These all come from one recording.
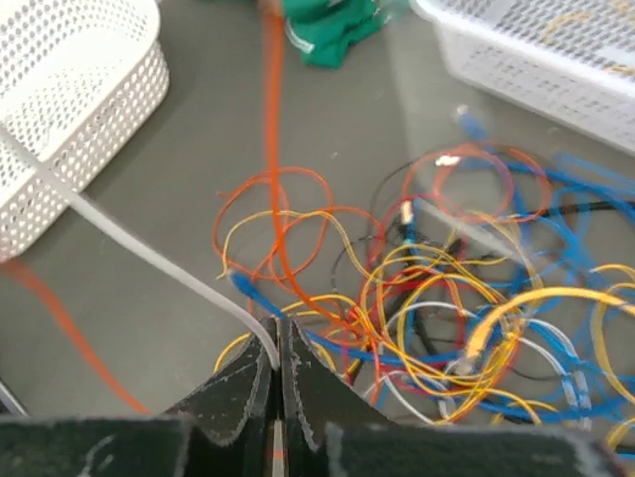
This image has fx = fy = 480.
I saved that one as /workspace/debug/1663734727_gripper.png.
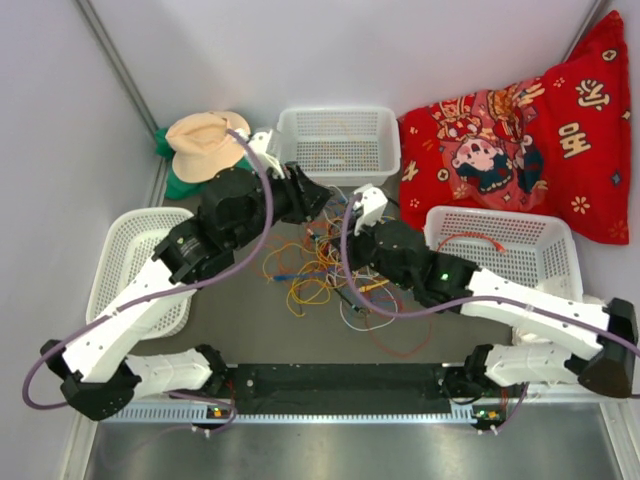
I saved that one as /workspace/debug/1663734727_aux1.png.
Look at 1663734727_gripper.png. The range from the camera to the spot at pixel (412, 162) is 18.5 in.
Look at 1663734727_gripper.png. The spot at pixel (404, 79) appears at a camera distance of 20.3 in.
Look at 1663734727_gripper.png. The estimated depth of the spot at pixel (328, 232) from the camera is 17.8 in.
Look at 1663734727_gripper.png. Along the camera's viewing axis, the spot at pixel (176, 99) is 21.9 in out.
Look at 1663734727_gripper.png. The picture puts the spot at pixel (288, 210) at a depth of 18.5 in.
